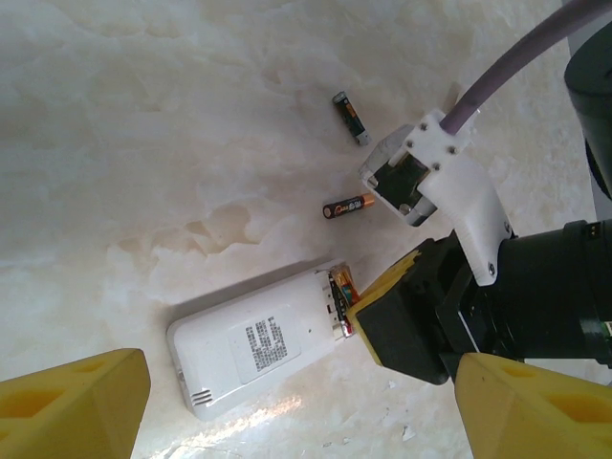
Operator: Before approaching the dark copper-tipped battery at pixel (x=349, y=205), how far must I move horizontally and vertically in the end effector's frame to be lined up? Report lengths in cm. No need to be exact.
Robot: It's 3 cm to the right and 3 cm down.
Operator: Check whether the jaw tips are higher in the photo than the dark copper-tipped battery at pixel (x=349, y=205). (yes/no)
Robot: No.
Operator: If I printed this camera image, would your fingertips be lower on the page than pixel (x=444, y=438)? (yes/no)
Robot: No.
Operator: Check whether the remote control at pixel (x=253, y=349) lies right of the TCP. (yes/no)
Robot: No.
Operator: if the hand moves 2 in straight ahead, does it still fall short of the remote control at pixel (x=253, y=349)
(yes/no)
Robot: Yes.
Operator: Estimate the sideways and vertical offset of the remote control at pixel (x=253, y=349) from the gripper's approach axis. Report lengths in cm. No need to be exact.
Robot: The alignment correction needed for the remote control at pixel (x=253, y=349) in the gripper's frame is 3 cm to the left and 8 cm down.
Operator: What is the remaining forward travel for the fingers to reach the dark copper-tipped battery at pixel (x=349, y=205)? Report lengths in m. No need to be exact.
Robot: 0.18 m or so.
